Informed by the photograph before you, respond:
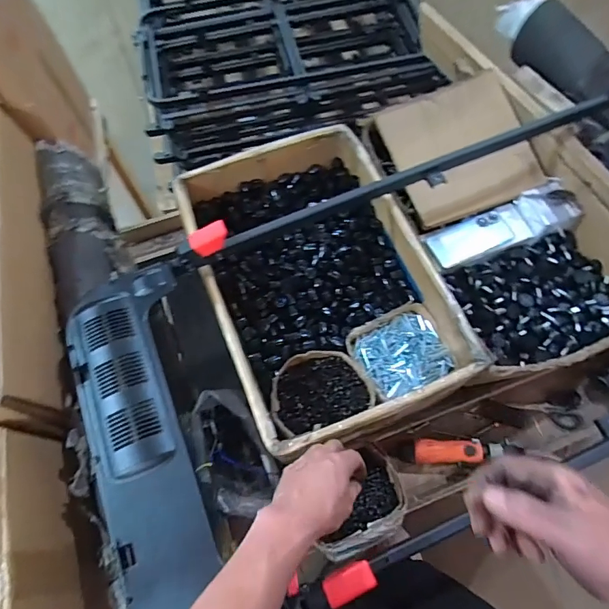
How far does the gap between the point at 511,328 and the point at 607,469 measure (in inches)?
26.75

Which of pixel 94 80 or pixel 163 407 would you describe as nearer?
pixel 163 407

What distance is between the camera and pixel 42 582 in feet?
1.792

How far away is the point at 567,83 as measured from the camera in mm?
914

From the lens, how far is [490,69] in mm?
883

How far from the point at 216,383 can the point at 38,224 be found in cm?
42.8

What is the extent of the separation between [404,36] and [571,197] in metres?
1.422

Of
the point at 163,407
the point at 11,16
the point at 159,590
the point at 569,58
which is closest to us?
the point at 159,590

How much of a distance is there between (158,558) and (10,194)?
591mm

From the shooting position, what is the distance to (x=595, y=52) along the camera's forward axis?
87.2cm

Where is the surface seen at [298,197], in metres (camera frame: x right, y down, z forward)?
(-0.012, -0.212, 0.872)

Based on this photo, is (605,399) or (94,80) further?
(94,80)

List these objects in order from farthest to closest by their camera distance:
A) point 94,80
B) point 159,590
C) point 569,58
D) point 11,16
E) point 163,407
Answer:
point 94,80 > point 569,58 > point 11,16 > point 163,407 > point 159,590

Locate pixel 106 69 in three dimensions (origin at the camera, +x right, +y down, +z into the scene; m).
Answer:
(-0.919, -1.093, 2.034)

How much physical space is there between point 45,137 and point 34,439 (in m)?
0.560

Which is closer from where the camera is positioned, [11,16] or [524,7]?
[11,16]

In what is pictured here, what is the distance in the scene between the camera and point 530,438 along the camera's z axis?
0.818 m

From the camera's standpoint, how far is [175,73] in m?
1.816

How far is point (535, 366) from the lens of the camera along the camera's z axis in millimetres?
675

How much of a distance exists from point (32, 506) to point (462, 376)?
60.7 cm

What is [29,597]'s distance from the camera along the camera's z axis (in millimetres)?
518

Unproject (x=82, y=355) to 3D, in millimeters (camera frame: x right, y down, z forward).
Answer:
(-304, 70, 601)

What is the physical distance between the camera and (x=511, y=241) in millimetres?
833
